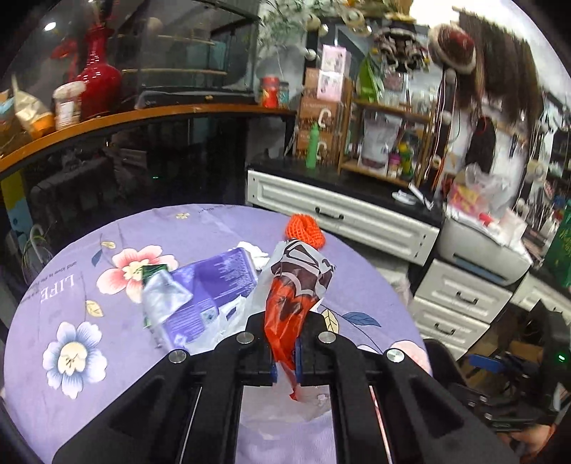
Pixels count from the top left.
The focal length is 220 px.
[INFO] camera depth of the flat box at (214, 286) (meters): 0.26
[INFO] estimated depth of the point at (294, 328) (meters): 0.09
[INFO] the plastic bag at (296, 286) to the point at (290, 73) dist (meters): 1.29
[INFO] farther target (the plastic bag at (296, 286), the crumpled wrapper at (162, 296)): crumpled wrapper
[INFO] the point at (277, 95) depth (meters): 0.87
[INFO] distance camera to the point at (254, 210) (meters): 0.57
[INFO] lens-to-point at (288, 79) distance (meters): 0.98
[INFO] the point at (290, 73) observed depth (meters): 0.97
